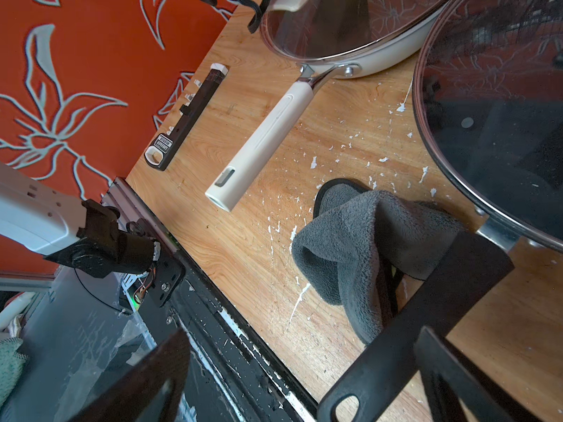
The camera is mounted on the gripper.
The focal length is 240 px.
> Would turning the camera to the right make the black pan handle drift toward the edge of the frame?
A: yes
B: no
B: no
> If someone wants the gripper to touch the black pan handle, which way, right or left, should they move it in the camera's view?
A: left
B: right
B: right
